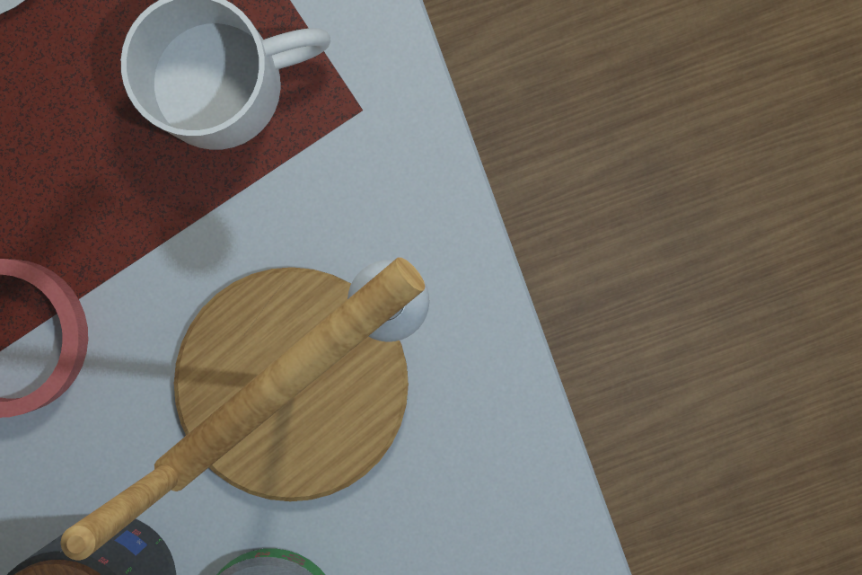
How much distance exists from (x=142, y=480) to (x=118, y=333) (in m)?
0.453

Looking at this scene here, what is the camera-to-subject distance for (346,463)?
83.2 centimetres

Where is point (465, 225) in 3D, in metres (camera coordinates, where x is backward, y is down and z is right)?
(-0.845, -0.038, 0.021)

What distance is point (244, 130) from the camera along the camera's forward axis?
0.805 metres

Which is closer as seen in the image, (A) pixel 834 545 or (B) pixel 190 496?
(B) pixel 190 496

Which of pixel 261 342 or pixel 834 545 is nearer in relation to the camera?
pixel 261 342

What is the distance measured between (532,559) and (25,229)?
1.215 feet

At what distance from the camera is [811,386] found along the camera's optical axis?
1.466 meters

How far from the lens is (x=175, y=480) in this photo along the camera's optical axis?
0.435 m

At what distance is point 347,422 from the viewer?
2.729 ft

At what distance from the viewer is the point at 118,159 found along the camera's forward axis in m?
0.844

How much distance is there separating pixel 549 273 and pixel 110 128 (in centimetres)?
70.4

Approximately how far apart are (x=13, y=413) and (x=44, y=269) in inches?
3.46

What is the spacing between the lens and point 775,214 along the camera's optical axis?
1.465 m

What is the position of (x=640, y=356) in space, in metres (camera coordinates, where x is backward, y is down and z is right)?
(-1.466, 0.073, 0.223)

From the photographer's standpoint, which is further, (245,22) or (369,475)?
(369,475)

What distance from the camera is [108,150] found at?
0.844 meters

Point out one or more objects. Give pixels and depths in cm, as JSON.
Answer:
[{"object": "mug", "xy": [209, 70], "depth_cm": 84.0}]
